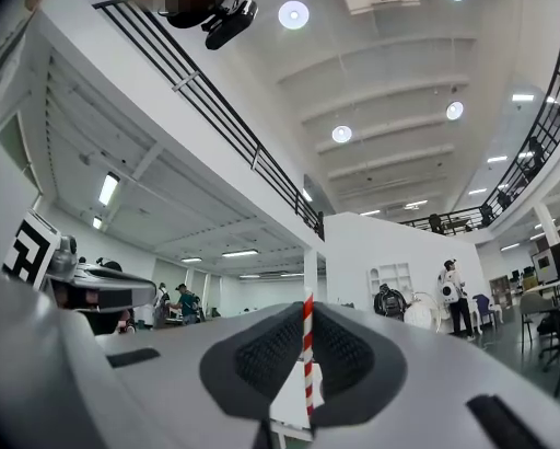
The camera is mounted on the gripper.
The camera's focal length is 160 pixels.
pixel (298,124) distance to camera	483.9 centimeters.
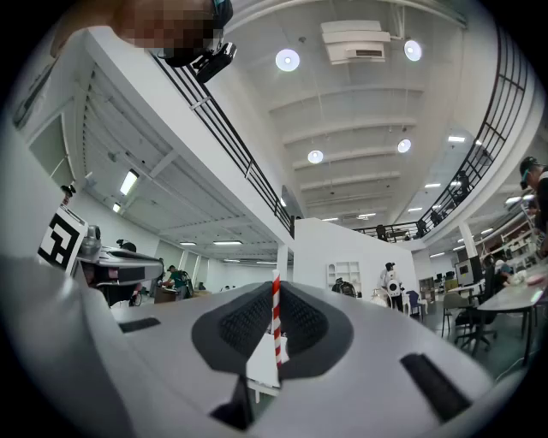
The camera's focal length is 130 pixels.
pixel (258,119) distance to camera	350.2 centimeters.
